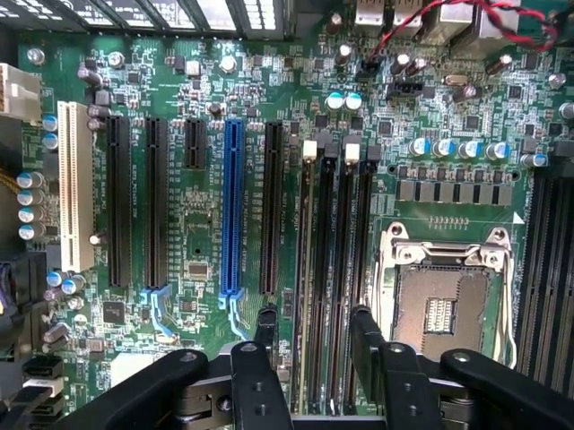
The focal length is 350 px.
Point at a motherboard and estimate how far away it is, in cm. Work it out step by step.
Location: (224, 179)
Edge pixels: (24, 211), (528, 211)
Apparent size = 528 - 24 = 504 px
Physical size ≈ 26.9 cm
Depth = focal length × physical size / apparent size = 350 × 26.9 / 504 = 18.7 cm
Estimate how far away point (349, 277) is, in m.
0.192
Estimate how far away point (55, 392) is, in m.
0.197
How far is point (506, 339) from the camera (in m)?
0.197
